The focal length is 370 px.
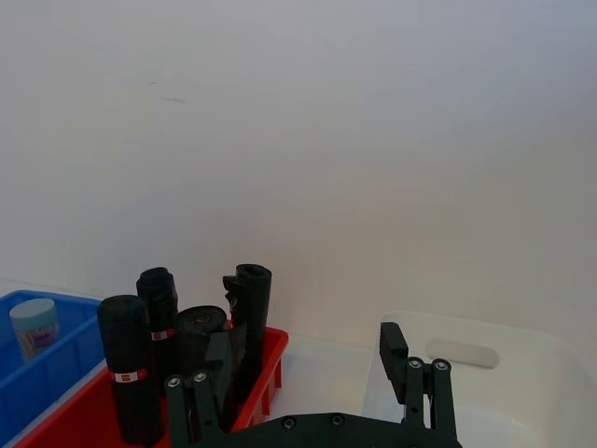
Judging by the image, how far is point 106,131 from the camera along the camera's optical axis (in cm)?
57.4

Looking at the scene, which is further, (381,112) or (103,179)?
(103,179)

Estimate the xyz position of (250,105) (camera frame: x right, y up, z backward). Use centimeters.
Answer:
(-6.3, 16.3, -49.9)

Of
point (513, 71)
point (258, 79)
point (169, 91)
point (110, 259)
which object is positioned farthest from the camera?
point (110, 259)

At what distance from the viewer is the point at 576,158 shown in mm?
410

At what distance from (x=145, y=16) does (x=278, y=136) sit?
0.247 metres

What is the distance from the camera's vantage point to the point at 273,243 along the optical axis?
1.817 ft

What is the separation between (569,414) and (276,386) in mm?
316

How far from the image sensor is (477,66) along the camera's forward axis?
41.0cm

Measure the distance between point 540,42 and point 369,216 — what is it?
26.7cm

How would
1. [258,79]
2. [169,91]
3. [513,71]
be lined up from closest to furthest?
[513,71] < [258,79] < [169,91]

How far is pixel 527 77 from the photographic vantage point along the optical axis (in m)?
0.400

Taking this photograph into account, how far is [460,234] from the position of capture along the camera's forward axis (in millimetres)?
473

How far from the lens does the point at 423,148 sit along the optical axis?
1.488ft

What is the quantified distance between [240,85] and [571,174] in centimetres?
41.9

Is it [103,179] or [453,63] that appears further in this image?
[103,179]

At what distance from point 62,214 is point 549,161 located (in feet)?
2.469

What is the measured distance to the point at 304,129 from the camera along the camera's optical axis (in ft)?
1.601

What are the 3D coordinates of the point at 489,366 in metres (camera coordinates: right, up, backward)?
(0.223, -0.164, -0.423)

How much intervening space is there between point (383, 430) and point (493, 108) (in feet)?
1.367

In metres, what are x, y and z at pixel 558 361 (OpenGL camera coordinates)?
(0.275, -0.144, -0.382)

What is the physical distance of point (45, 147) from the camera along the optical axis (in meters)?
0.617

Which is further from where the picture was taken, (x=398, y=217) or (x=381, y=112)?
(x=398, y=217)
